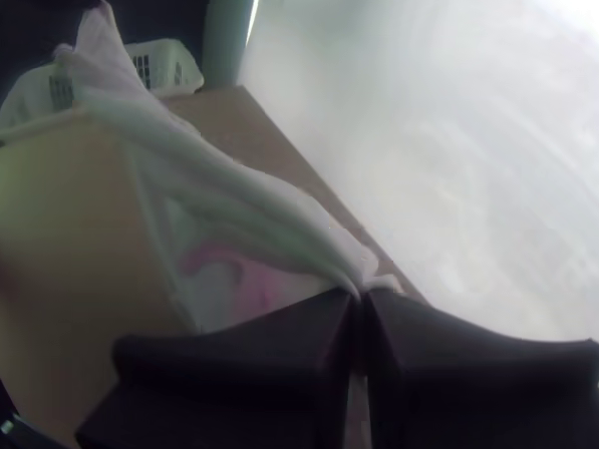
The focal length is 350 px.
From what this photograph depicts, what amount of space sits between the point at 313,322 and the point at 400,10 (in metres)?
0.70

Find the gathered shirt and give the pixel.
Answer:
(231, 187)

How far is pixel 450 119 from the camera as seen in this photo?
1.942 feet

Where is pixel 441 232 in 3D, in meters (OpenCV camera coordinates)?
(0.294, 0.018, 0.673)

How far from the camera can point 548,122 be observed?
43.6 centimetres

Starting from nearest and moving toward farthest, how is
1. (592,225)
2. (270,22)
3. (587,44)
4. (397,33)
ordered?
(587,44), (592,225), (397,33), (270,22)

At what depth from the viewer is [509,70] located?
17.93 inches

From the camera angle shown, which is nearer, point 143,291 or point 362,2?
point 143,291

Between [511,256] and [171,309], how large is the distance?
57.4cm

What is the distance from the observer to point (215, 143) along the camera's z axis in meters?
0.63

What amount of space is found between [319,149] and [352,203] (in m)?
0.18

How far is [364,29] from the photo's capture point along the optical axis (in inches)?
26.34

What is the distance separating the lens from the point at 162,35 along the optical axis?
4.565 ft

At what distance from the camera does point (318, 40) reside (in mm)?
798

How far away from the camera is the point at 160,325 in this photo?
1.281 feet

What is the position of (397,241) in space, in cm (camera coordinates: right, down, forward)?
(22.8, 4.0, 78.2)

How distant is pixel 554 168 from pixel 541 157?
3.0 centimetres

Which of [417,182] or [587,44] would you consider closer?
[587,44]
